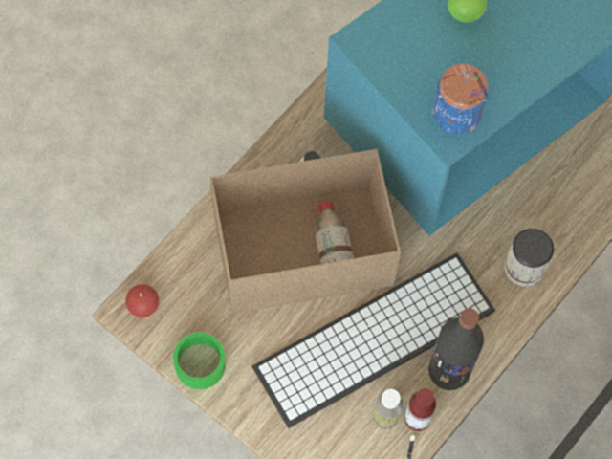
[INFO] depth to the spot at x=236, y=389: 2.65m
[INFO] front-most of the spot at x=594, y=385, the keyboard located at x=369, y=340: the keyboard located at x=369, y=340
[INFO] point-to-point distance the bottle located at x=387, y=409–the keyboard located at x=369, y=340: 0.18m
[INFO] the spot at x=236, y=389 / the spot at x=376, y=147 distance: 0.50m
